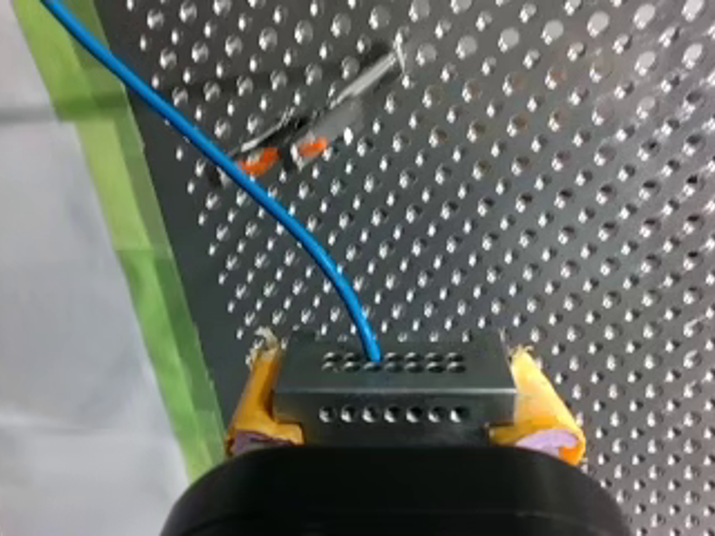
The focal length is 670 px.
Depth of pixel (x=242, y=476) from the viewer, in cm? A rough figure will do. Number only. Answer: 8
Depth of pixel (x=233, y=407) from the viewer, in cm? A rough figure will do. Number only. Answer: 48
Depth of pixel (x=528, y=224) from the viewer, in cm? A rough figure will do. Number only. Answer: 36
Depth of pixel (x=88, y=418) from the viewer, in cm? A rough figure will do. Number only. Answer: 53
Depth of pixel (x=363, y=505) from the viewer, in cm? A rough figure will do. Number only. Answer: 8
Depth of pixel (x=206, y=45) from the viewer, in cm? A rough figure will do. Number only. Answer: 36
